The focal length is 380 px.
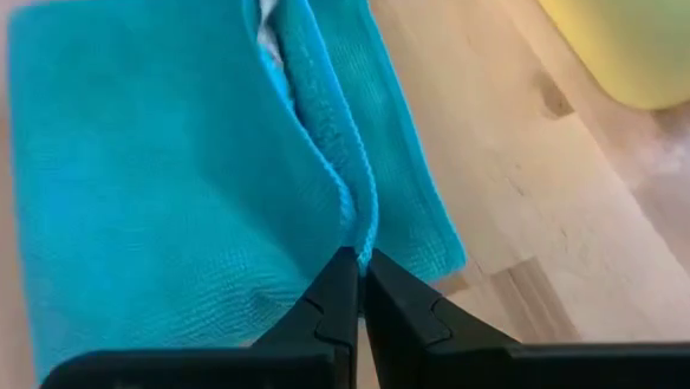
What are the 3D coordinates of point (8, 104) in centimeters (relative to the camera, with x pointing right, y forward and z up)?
(-15.0, 16.5, 4.0)

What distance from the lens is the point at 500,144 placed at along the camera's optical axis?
0.502 feet

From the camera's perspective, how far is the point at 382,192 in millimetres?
135

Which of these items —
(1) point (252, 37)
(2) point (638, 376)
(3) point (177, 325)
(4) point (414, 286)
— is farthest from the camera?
(1) point (252, 37)

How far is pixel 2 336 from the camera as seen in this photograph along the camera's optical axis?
136 millimetres

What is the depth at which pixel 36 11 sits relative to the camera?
0.16m

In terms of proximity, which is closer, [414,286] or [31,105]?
[414,286]

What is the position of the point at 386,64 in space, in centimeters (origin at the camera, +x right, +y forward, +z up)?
(1.6, 15.2, 5.1)

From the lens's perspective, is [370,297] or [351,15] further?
[351,15]

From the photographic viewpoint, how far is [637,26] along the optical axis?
0.16 m

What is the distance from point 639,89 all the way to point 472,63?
6.6 centimetres

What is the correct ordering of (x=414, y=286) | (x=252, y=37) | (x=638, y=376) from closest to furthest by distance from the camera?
(x=638, y=376) < (x=414, y=286) < (x=252, y=37)

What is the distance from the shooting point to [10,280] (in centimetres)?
14.2

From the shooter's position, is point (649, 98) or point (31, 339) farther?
point (649, 98)

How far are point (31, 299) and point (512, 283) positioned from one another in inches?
6.64

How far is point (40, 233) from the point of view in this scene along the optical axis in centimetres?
13.5

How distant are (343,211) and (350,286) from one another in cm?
4.4

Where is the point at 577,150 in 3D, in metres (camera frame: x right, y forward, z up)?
(0.090, 0.151, 0.017)

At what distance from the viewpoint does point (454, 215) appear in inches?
5.71

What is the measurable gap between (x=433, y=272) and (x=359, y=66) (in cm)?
8.3

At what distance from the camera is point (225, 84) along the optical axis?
0.492 feet

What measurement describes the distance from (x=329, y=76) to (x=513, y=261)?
0.09 meters
